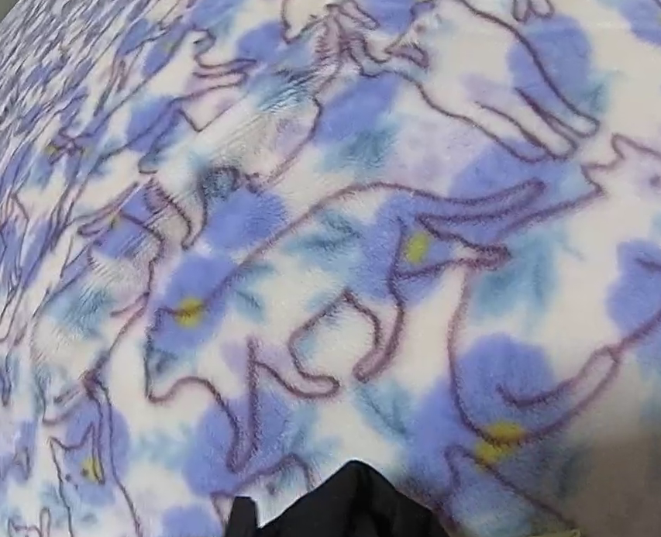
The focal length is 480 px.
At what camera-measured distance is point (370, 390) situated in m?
0.149

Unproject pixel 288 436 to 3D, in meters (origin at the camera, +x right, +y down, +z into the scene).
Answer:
(-0.014, 0.057, 0.153)

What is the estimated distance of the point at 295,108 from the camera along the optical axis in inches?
7.95

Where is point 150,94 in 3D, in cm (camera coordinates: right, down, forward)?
(-10.4, -11.1, 26.2)

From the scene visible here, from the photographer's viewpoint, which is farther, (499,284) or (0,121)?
(0,121)

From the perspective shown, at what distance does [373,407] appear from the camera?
0.146 m

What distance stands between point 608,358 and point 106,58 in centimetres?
38.0

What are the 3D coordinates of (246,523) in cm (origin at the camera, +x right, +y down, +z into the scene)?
(-1.9, 5.7, 9.5)

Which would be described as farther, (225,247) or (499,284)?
(225,247)

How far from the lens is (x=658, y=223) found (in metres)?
0.125

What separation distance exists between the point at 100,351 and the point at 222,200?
9.1 centimetres

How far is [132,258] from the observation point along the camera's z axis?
212mm

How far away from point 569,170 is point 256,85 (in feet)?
0.478

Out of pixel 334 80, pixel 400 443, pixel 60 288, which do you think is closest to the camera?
pixel 400 443

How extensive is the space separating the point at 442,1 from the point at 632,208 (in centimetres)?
12.6

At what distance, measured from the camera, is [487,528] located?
0.116m

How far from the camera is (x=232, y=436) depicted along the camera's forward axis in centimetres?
16.0

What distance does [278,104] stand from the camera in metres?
0.207

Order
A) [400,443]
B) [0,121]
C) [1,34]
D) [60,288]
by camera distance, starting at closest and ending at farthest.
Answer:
[400,443]
[60,288]
[0,121]
[1,34]

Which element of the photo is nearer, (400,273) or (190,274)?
(400,273)

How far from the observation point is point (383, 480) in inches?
4.73

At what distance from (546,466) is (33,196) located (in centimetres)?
36.1

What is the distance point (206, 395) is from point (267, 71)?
0.155m
